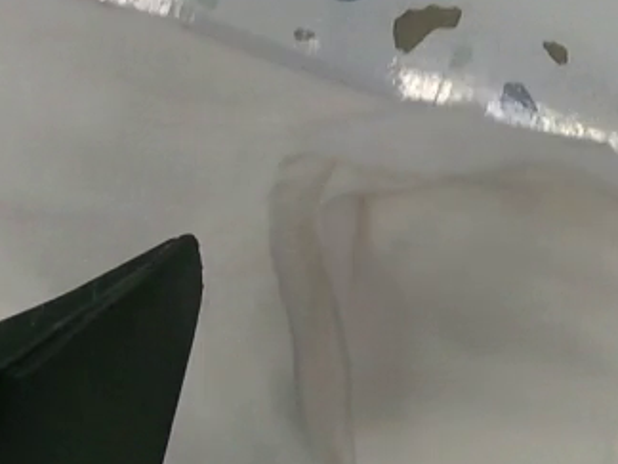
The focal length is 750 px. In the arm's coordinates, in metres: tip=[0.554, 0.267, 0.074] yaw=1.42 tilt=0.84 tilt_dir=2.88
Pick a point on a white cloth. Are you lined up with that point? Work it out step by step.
White cloth: pixel (418, 337)
Spot straight below the gripper: (394, 222)
Gap right in the picture ≈ 0.007 m
Gap up in the picture ≈ -0.032 m
Picture right, in the arm's axes = (cos(yaw), sin(yaw)) = (cos(1.42), sin(1.42)) = (0.150, 0.989)
Picture up, in the arm's axes = (-sin(yaw), cos(yaw)) = (-0.989, 0.150)
Move = gap right × picture right + gap up × picture up = 0.007 × (0.150, 0.989) + (-0.032) × (-0.989, 0.150) = (0.033, 0.002) m
Goal = tip + move = (0.554, 0.267) + (0.033, 0.002) = (0.587, 0.269) m
Distance to move = √(0.033² + 0.002²) = 0.033 m
Lined up (within 0.02 m)? 0.033 ≥ 0.02, so no
